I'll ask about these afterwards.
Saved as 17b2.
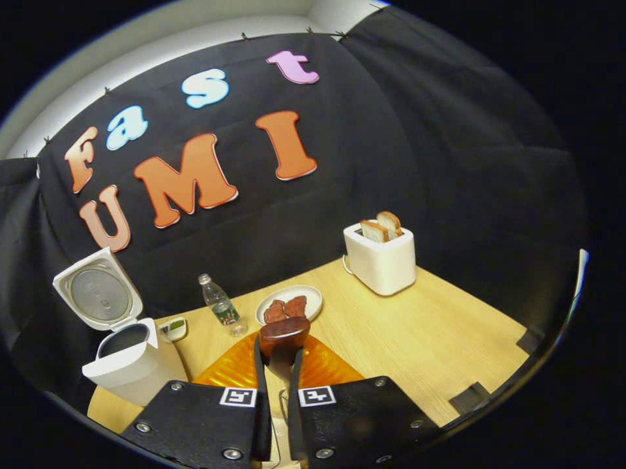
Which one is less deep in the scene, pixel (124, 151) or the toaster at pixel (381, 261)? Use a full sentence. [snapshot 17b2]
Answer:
Between pixel (124, 151) and the toaster at pixel (381, 261), the lens is nearest to the toaster at pixel (381, 261).
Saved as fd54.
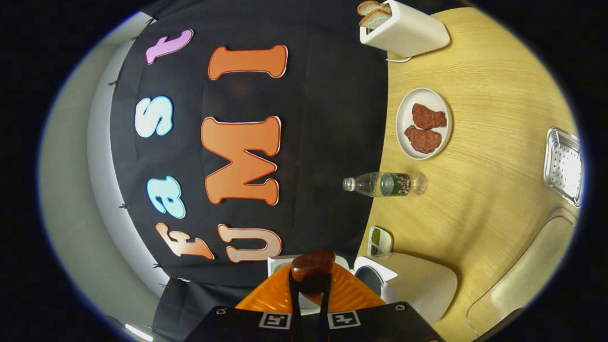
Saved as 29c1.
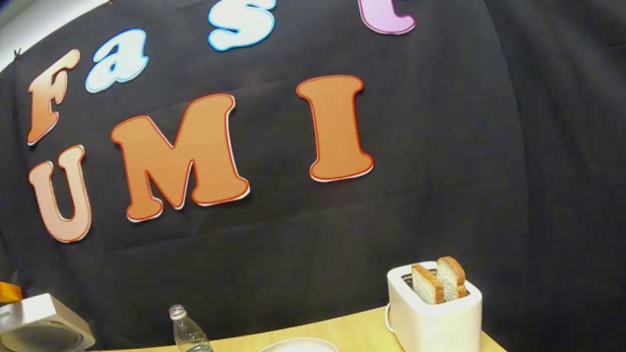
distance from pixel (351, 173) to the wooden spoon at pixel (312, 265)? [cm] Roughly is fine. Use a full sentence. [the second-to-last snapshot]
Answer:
A straight line from pixel (351, 173) to the wooden spoon at pixel (312, 265) would be 64cm long.
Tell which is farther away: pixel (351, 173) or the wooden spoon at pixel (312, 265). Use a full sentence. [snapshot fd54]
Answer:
Of pixel (351, 173) and the wooden spoon at pixel (312, 265), the more remote from the camera is pixel (351, 173).
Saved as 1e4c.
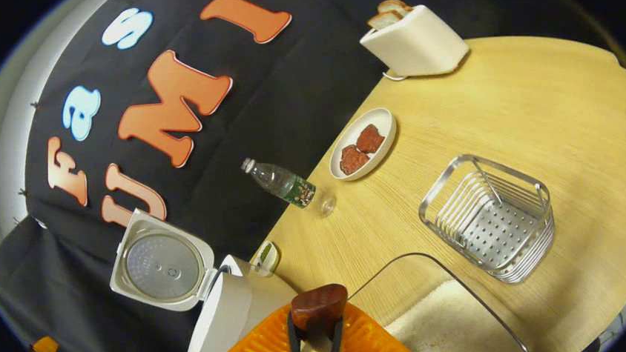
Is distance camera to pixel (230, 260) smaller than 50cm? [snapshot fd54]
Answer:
nope
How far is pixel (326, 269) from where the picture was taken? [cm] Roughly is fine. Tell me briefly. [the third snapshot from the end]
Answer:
The camera sees pixel (326, 269) at a depth of 10cm.
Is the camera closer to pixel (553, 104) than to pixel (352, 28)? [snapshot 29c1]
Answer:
yep
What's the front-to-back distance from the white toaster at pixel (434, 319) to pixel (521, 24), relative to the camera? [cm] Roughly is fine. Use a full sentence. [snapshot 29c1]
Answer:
Along the optical axis, pixel (521, 24) is offset behind the white toaster at pixel (434, 319) by 31cm.
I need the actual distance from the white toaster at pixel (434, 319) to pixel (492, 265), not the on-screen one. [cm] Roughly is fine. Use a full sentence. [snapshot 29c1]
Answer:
The estimated distance from pixel (492, 265) to the white toaster at pixel (434, 319) is 54cm.
